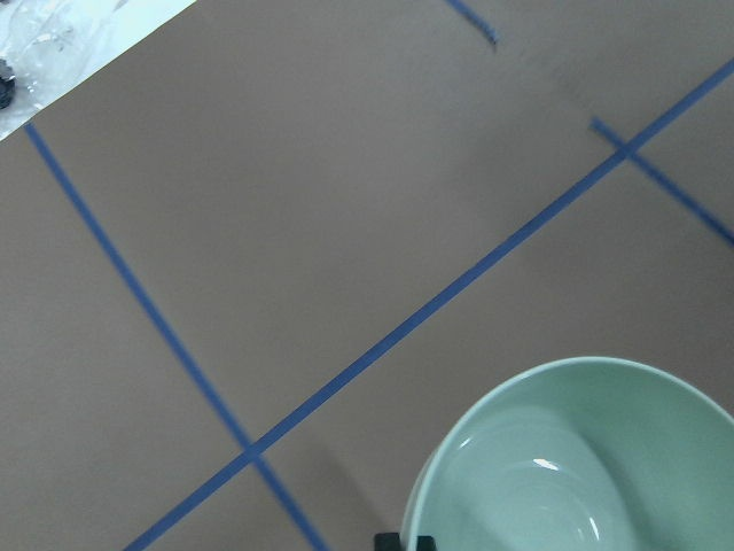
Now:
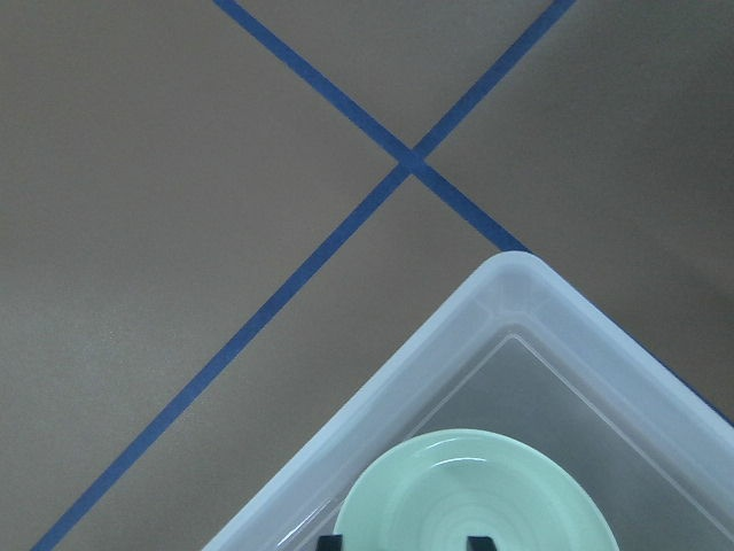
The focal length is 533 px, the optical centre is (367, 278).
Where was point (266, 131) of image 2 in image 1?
[146, 403]
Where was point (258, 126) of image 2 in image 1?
[140, 397]
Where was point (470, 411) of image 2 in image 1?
out of view
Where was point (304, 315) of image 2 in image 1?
out of view
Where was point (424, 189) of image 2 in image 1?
[252, 481]
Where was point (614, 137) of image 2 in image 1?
[386, 471]
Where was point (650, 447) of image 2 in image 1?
out of view
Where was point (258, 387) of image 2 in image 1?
out of view
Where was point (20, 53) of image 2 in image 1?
out of view
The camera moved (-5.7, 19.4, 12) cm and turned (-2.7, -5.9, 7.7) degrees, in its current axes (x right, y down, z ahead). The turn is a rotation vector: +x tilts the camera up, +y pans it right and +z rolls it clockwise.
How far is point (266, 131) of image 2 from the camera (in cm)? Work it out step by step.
Match in image 1: (146, 403)
Lens distortion: small
Corrected for the turn = (146, 403) rotated by (2.7, 5.9, -7.7) degrees = (226, 397)
Disparity in y = 397 - 131 = 266 px
Pixels from centre = 397 - 278 = 119 px
Depth = (focal length × move down - pixels from centre × move ahead) / disparity = (533 × 19.4 - 119 × 12) / 266 = (10340.2 - 1428) / 266 = 8912.2 / 266 = 33.5 cm
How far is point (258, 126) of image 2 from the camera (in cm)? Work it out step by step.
Match in image 1: (140, 397)
Lens distortion: small
Corrected for the turn = (140, 397) rotated by (2.7, 5.9, -7.7) degrees = (219, 392)
Disparity in y = 392 - 126 = 266 px
Pixels from centre = 392 - 278 = 114 px
Depth = (focal length × move down - pixels from centre × move ahead) / disparity = (533 × 19.4 - 114 × 12) / 266 = (10340.2 - 1368) / 266 = 8972.2 / 266 = 33.7 cm
